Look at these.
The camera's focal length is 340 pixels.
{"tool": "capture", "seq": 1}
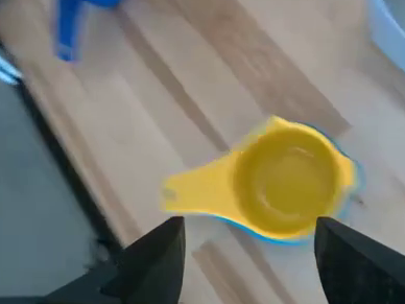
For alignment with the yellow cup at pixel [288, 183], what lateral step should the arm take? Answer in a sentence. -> The left-right offset of the yellow cup at pixel [288, 183] with respect to the end effector is 4.2 cm to the right.
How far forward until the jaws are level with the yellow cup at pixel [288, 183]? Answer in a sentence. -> The approach depth from the fingertips to the yellow cup at pixel [288, 183] is about 14.6 cm.
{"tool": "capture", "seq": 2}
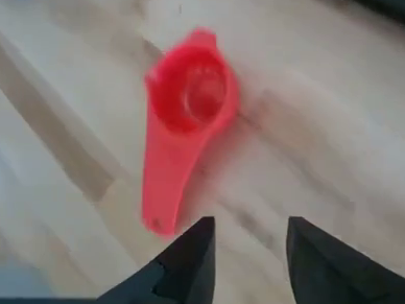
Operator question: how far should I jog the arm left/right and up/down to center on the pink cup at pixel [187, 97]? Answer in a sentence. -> The end effector points straight at the pink cup at pixel [187, 97] after shifting 3.4 cm to the left and 2.2 cm up.
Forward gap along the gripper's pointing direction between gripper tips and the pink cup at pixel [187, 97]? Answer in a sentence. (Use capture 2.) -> Projected onto the approach axis, the distance from the fingertips to the pink cup at pixel [187, 97] comes to 14.8 cm.
